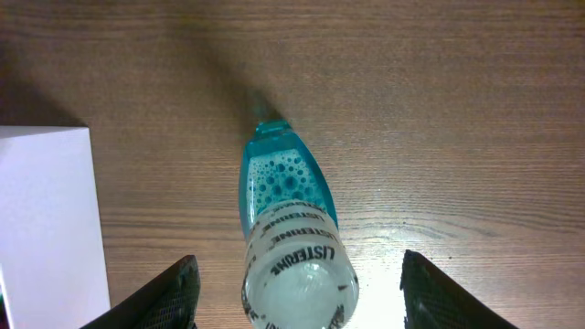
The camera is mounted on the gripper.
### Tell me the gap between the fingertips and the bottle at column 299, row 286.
0.8 inches

